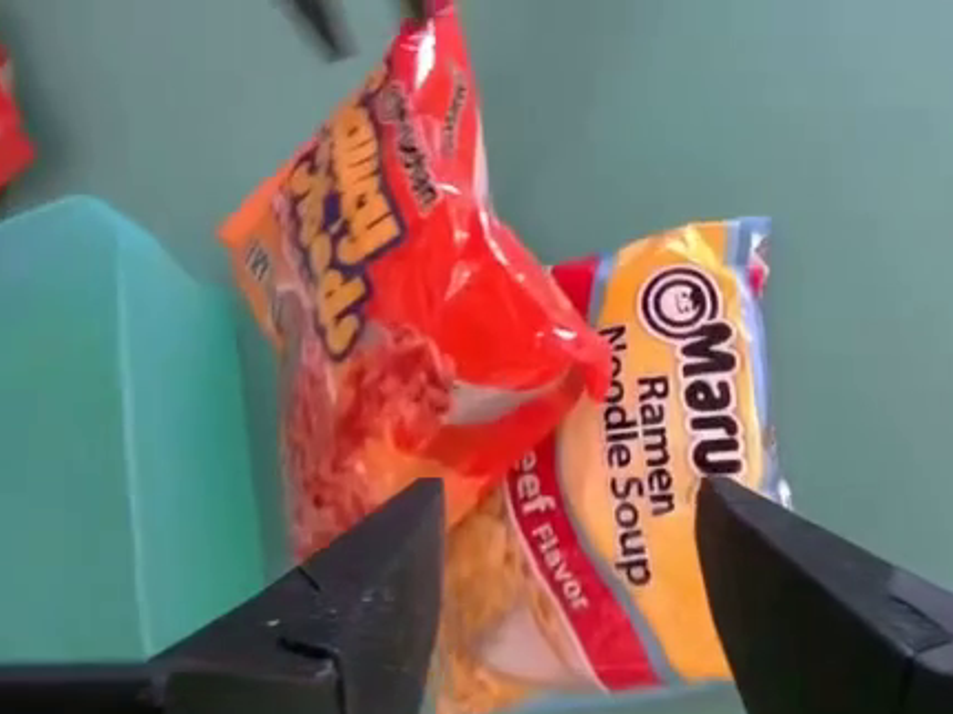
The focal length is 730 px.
Considering only the image's vertical axis, the way the yellow Maruchan beef-flavour packet at (668, 443) lies from the red-orange packet at (405, 288) is down.
direction to move the yellow Maruchan beef-flavour packet at (668, 443) to reach the red-orange packet at (405, 288), left or right: left
